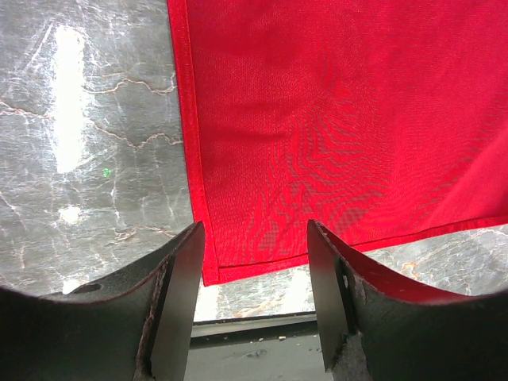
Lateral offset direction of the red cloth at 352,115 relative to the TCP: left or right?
It's right for the red cloth at 352,115.
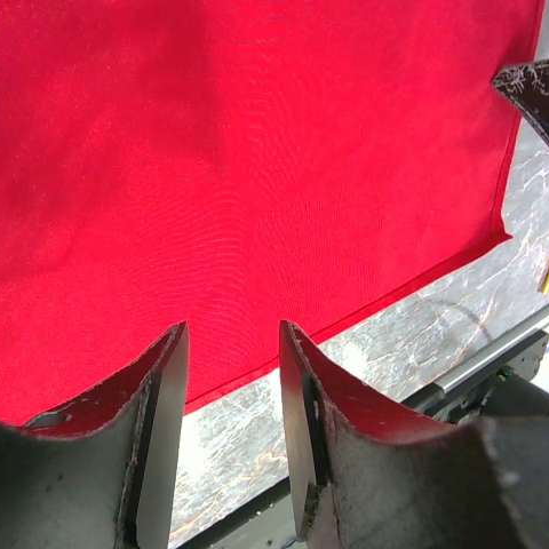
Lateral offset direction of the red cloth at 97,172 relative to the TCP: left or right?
It's left for the red cloth at 97,172.
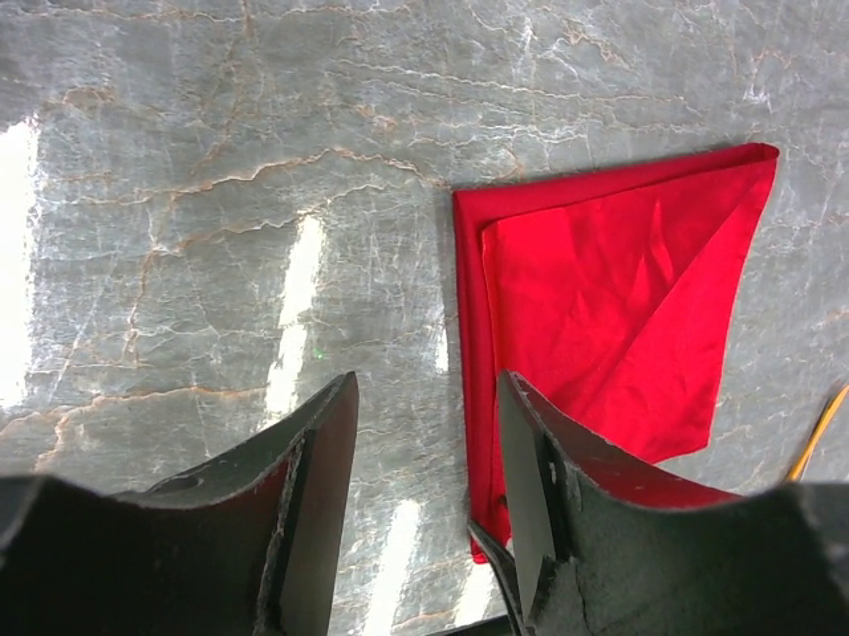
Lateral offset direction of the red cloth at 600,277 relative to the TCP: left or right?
It's right for the red cloth at 600,277.
